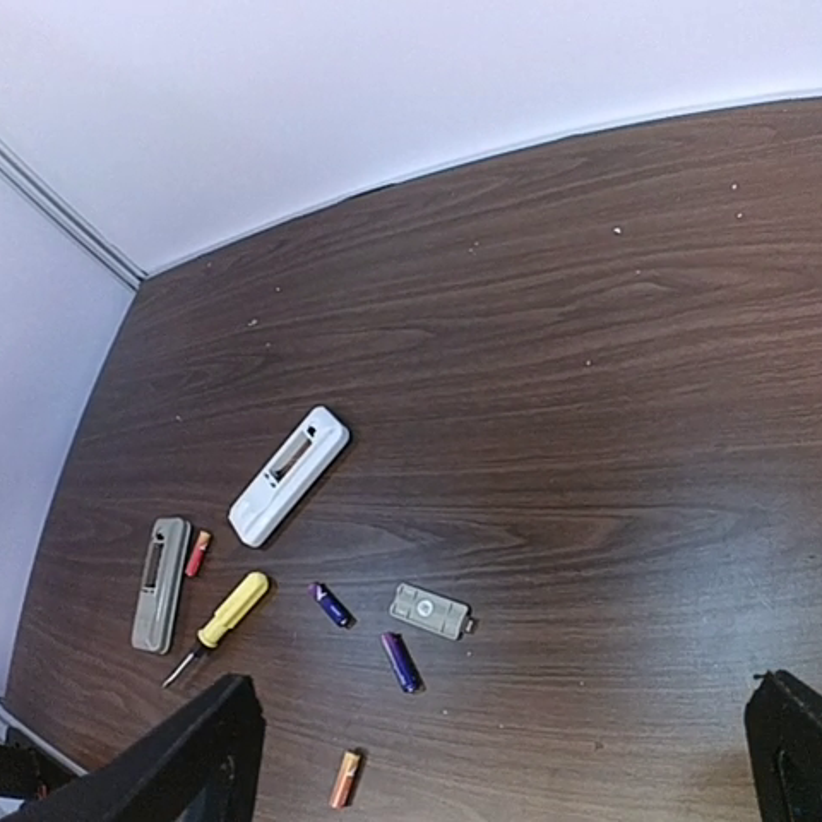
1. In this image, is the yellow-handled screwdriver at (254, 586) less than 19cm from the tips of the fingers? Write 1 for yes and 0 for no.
0
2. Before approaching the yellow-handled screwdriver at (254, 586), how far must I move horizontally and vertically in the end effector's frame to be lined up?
19.7cm to the left; 21.5cm down
